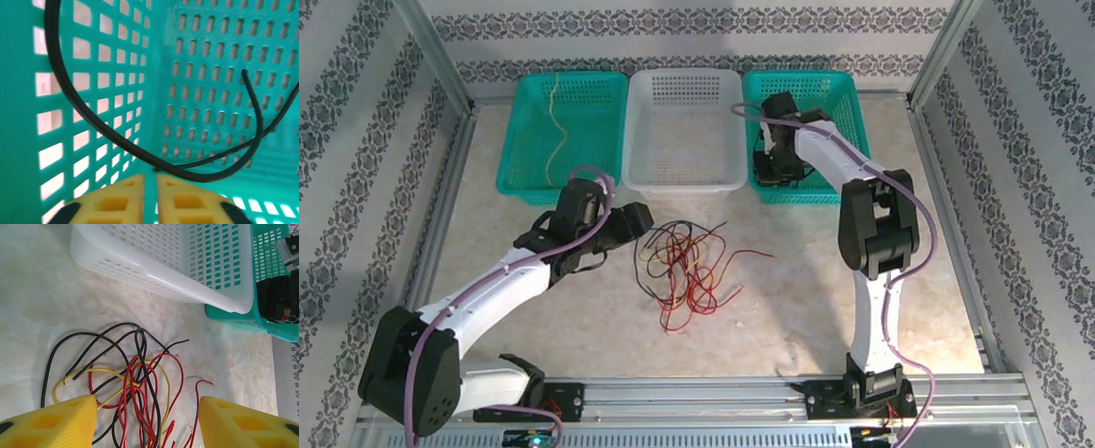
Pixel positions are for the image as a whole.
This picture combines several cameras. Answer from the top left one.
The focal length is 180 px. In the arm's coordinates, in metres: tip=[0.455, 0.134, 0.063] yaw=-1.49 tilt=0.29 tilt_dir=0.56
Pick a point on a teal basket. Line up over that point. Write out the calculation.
Teal basket: at (210, 70)
Spot straight below the gripper: (161, 137)
Offset right in the picture ≈ 0.039 m
Offset up in the picture ≈ 0.058 m
Picture right, in the arm's axes = (cos(yaw), sin(yaw)) = (cos(-1.49), sin(-1.49)) = (0.081, -0.997)
Picture up, in the arm's axes = (-sin(yaw), cos(yaw)) = (0.997, 0.081)
Move = offset right · picture right + offset up · picture up = 0.039 · (0.081, -0.997) + 0.058 · (0.997, 0.081) = (0.061, -0.034) m
Target = tip + move = (0.455, 0.134) + (0.061, -0.034) = (0.516, 0.100) m
Length of the move = √(0.061² + (-0.034)²) = 0.070 m
Lined up before the move (within 0.02 m)? 0.070 ≥ 0.02, so no
